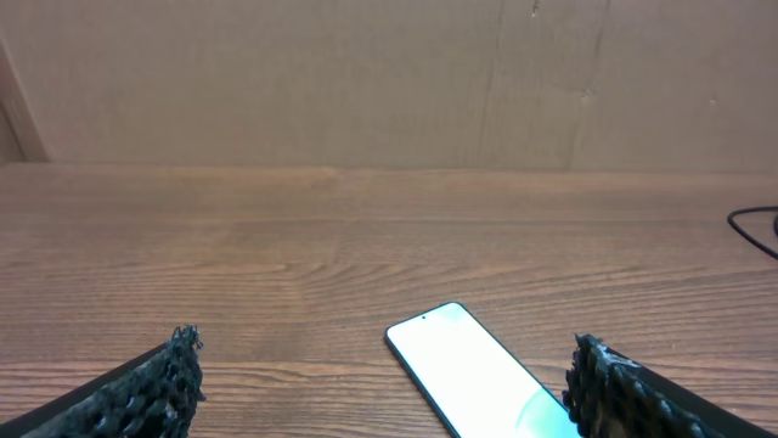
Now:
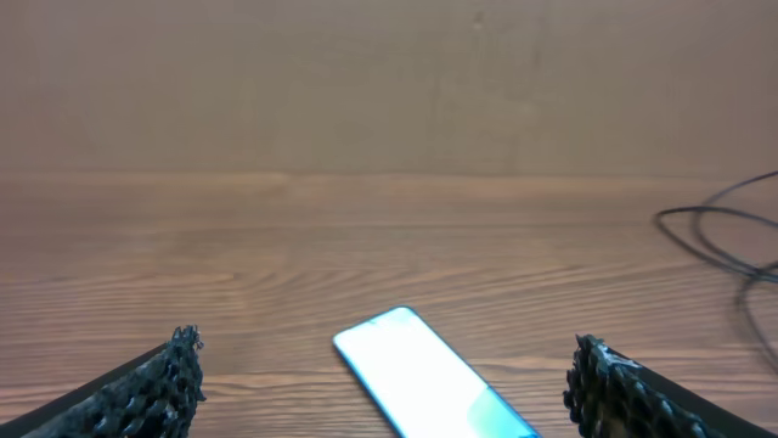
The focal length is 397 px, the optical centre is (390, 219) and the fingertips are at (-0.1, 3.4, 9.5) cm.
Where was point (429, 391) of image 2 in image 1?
[481, 389]
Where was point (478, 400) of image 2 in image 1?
[531, 402]
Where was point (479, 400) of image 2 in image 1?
[533, 402]
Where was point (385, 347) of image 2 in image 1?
[437, 342]
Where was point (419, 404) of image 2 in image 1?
[471, 402]
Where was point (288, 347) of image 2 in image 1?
[340, 338]
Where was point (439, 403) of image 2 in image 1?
[491, 402]
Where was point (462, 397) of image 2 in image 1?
[514, 397]
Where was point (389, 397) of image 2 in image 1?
[441, 392]
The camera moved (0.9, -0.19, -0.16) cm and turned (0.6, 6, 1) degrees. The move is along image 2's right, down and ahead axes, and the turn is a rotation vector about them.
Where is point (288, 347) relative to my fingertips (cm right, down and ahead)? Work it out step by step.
In image 1: (340, 338)
Lens distortion: small
Corrected for the turn = (340, 338) rotated by (-0.6, -6, -1) degrees = (299, 346)
Disparity in x = 299 - 288 = 11 px
Pixels from centre = 299 - 390 = -91 px
Depth = (focal length · move right - pixels from centre · move ahead) / disparity = (397 · 0.9 - (-91) · (-0.16)) / 11 = (357.3 - 14.56) / 11 = 342.74 / 11 = 31.2 cm
Right of the camera = (x - centre x) · depth / focal length = (288 - 390) · 31.2 / 397 = -8.0 cm
Down from the camera = (y - centre y) · depth / focal length = (347 - 219) · 31.2 / 397 = 10.1 cm
Offset = (right, down, depth) - fingertips = (-8.0, 10.1, 31.2) - (-0.1, 3.4, 9.5) = (-7.9, 6.7, 21.7) cm
Between the fingers? no
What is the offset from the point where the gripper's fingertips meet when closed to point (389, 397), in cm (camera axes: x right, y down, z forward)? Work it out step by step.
In image 1: (441, 392)
Lens distortion: small
Corrected for the turn = (441, 392) rotated by (-0.6, -6, -1) degrees = (402, 395)
Disparity in x = 402 - 389 = 13 px
Pixels from centre = 402 - 390 = 12 px
Depth = (focal length · move right - pixels from centre · move ahead) / disparity = (397 · 0.9 - 12 · (-0.16)) / 13 = (357.3 - (-1.92)) / 13 = 359.22 / 13 = 27.6 cm
Right of the camera = (x - centre x) · depth / focal length = (389 - 390) · 27.6 / 397 = -0.1 cm
Down from the camera = (y - centre y) · depth / focal length = (397 - 219) · 27.6 / 397 = 12.4 cm
Offset = (right, down, depth) - fingertips = (-0.1, 12.4, 27.6) - (-0.1, 3.4, 9.5) = (0.0, 9.0, 18.1) cm
Between the fingers? no
